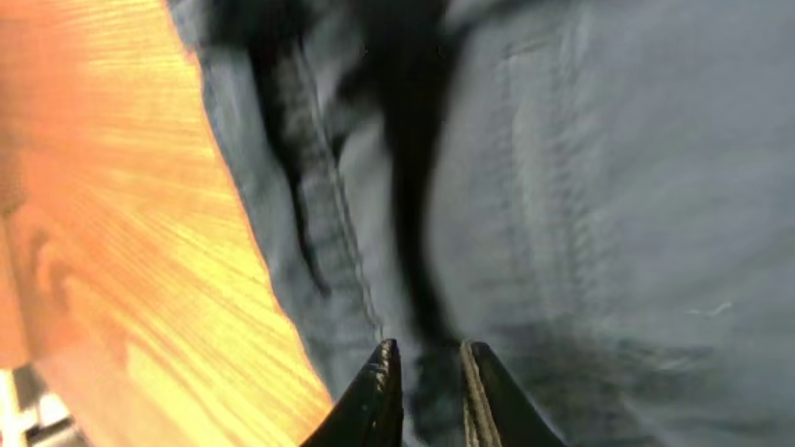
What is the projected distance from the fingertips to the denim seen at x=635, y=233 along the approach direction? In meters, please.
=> About 0.024 m
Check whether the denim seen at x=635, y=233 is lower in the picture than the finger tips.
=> No
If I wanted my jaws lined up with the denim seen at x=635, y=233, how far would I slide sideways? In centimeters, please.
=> 4.7 cm right
